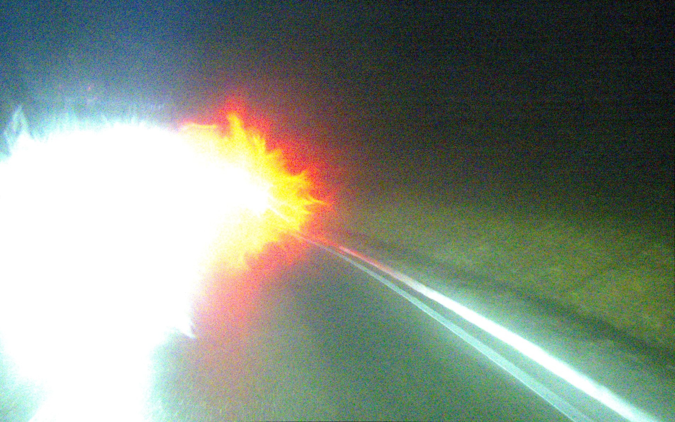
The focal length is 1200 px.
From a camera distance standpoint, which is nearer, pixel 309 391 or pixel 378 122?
pixel 309 391

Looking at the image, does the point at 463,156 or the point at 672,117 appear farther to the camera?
the point at 463,156

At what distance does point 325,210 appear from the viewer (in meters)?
44.0

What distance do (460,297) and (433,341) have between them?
9.99ft

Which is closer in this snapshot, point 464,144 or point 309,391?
point 309,391

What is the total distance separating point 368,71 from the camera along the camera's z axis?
4982 centimetres

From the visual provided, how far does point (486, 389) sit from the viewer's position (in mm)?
9387

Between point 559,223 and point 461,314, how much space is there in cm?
587

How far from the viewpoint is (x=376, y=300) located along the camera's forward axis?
15.8 m

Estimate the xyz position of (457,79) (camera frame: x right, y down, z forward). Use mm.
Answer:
(4258, -4403, 42022)

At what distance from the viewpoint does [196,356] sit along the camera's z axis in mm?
10743

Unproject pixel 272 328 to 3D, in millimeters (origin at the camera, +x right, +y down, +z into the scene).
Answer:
(-660, 1288, 12791)

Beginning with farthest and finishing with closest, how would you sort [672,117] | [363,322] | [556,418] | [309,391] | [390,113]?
[390,113], [672,117], [363,322], [309,391], [556,418]

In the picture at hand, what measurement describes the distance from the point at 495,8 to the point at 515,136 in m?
4.60

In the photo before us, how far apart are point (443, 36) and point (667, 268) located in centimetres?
2421

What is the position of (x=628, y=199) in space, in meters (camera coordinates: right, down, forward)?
(4.38, -0.10, 18.02)

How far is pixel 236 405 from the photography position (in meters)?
8.53

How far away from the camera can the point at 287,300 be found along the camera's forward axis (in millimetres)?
15411

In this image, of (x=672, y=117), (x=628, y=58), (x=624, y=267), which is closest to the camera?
(x=624, y=267)

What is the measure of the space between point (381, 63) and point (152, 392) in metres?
36.9

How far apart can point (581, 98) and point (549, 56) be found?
400 cm

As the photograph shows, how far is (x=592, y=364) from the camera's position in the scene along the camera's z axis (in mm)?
9452

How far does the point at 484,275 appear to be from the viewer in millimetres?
18849
